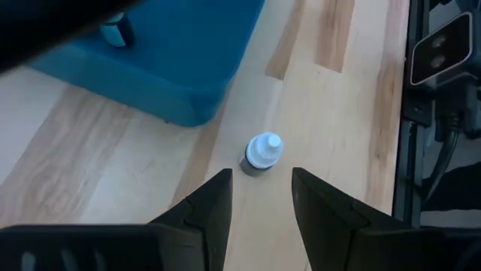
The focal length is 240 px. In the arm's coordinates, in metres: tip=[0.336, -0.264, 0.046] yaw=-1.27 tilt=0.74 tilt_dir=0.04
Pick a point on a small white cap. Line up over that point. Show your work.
Small white cap: at (266, 145)
Going straight down, the gripper lands at: (239, 195)
Offset right in the image ≈ 0.004 m
Offset up in the image ≈ 0.020 m
Image right, in the arm's axes = (cos(yaw), sin(yaw)) = (cos(-1.27), sin(-1.27)) = (0.296, -0.955)
Image up, in the arm's axes = (-sin(yaw), cos(yaw)) = (0.955, 0.296)
Move = offset right * image right + offset up * image up = 0.004 * (0.296, -0.955) + 0.020 * (0.955, 0.296) = (0.020, 0.002) m
Goal = tip + move = (0.336, -0.264) + (0.020, 0.002) = (0.356, -0.262) m
Length of the move = sqrt(0.020^2 + 0.002^2) = 0.02010 m
Lined up before the move (within 0.02 m)? 0.02010 >= 0.02, so no
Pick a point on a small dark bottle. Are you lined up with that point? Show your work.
Small dark bottle: at (116, 29)
Going straight down, the gripper lands at: (239, 195)
Offset right in the image ≈ -0.087 m
Offset up in the image ≈ 0.100 m
Image right, in the arm's axes = (cos(yaw), sin(yaw)) = (cos(-1.27), sin(-1.27)) = (0.296, -0.955)
Image up, in the arm's axes = (-sin(yaw), cos(yaw)) = (0.955, 0.296)
Move = offset right * image right + offset up * image up = -0.087 * (0.296, -0.955) + 0.100 * (0.955, 0.296) = (0.070, 0.113) m
Goal = tip + move = (0.336, -0.264) + (0.070, 0.113) = (0.406, -0.151) m
Length of the move = sqrt(0.070^2 + 0.113^2) = 0.133 m
Lined up (within 0.02 m)? 0.133 >= 0.02, so no
